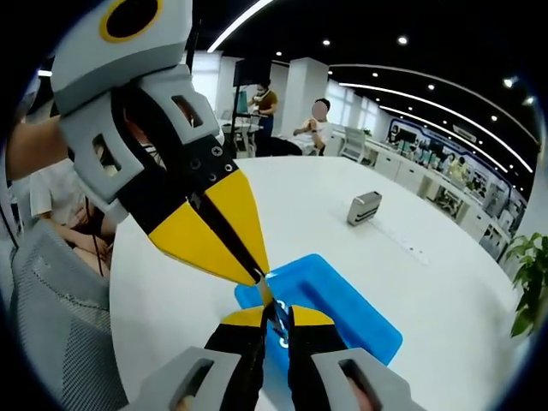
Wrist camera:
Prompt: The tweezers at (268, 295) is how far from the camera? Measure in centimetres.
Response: roughly 8.8 cm

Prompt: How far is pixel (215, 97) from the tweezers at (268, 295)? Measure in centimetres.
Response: roughly 425.2 cm

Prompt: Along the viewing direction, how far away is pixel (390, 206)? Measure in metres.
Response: roughly 0.533 m

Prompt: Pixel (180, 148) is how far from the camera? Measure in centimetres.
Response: roughly 6.6 cm

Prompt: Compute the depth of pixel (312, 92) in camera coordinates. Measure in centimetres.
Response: roughly 290.9 cm

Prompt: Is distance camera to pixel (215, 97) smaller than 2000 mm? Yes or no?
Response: no

